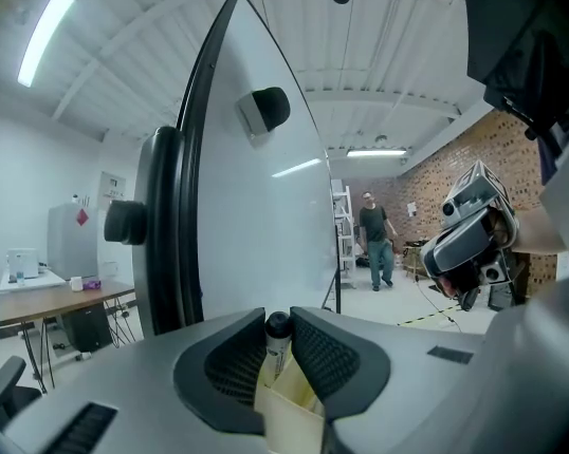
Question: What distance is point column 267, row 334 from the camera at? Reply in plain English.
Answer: The camera sees point column 267, row 334 at a depth of 0.098 metres.

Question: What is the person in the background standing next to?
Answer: The person is standing next to a white shelf or ladder-like rack.

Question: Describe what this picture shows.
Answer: A gripper with black fingers is in front of a large whiteboard in a white-ceilinged room, with a person standing in the background, a table on the left and another robotic device on the right.

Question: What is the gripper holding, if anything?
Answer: It is holding a marker-like object with a dark cap between its two black fingers.

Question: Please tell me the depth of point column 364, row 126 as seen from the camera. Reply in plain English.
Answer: Point column 364, row 126 lies at roughly 2.414 metres from the camera.

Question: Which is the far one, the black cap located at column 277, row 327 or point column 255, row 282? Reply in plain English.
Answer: Given the black cap located at column 277, row 327 and point column 255, row 282, the farther one from the lens is point column 255, row 282.

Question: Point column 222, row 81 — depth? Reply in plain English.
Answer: The camera sees point column 222, row 81 at a depth of 0.137 metres.

